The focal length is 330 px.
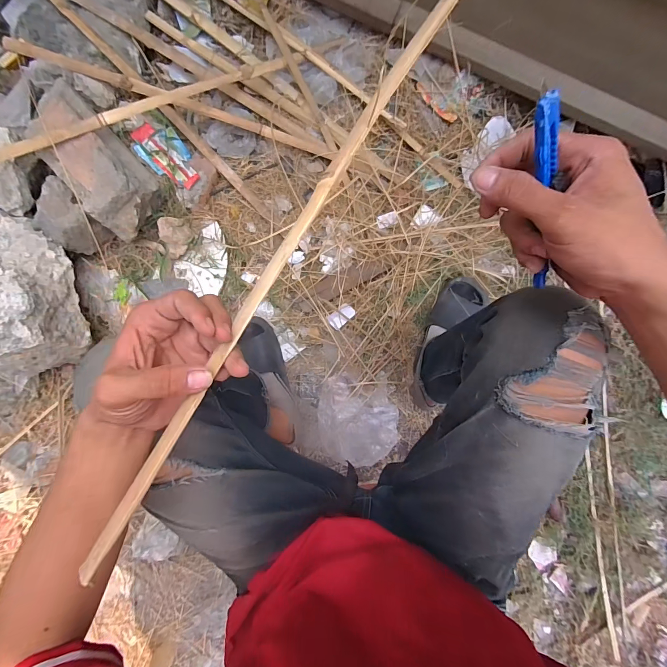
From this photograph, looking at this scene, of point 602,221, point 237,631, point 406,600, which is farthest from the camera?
point 237,631

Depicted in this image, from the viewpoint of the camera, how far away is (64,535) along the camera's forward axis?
0.896 feet

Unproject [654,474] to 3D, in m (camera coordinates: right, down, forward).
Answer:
(0.765, 0.335, 0.789)

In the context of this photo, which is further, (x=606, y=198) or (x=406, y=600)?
(x=406, y=600)

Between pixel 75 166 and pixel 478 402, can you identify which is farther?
pixel 75 166

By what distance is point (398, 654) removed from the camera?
0.916 ft

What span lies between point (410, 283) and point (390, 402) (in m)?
0.296

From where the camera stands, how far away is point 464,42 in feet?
2.597

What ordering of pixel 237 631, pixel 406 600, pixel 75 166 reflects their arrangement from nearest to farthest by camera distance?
pixel 406 600 < pixel 237 631 < pixel 75 166

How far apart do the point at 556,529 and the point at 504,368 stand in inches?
27.57

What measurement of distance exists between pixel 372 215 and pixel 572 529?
2.853ft

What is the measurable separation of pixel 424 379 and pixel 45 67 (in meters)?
1.108

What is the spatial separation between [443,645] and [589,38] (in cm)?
107.7

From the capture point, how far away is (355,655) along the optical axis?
28.6 cm

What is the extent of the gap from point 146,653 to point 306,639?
70.1 centimetres

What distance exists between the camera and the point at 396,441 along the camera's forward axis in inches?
32.05

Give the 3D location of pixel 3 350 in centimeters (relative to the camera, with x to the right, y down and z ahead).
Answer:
(-62.1, 3.1, 62.2)

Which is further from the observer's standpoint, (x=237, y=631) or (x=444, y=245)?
(x=444, y=245)

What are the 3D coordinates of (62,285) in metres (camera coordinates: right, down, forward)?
(-0.582, -0.103, 0.711)

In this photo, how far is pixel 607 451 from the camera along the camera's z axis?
2.545ft

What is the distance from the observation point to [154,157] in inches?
32.70

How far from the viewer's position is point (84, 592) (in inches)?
11.80

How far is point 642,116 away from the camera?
2.537 feet
